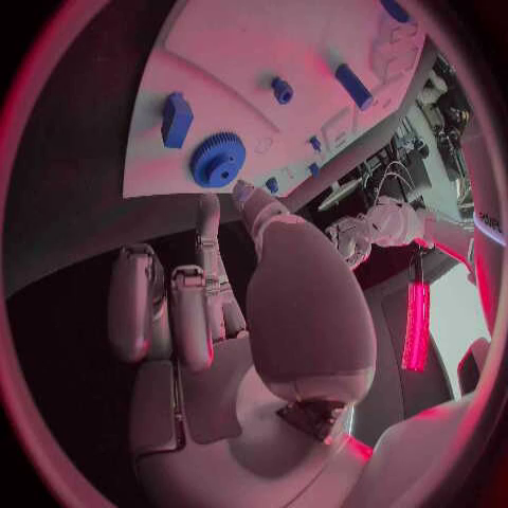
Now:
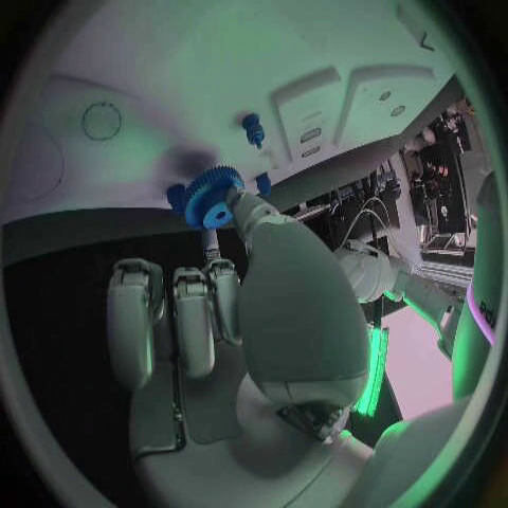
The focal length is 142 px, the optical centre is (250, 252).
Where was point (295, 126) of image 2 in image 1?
[334, 134]
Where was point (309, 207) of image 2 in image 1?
[341, 186]
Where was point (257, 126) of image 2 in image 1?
[319, 140]
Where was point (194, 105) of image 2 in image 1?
[296, 136]
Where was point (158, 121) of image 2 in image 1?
[282, 143]
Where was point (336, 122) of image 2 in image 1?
[353, 124]
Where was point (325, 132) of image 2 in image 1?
[348, 131]
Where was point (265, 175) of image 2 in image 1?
[316, 163]
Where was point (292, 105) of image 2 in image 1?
[333, 127]
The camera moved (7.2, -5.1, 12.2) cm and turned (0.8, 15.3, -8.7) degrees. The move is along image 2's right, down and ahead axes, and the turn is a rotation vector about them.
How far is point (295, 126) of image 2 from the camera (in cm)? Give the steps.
Match in image 1: (334, 134)
Lens distortion: too large to triangulate
Depth ≈ 10.5 cm
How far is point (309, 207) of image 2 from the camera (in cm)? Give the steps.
Match in image 1: (341, 186)
Lens distortion: too large to triangulate
Depth ≈ 143.4 cm
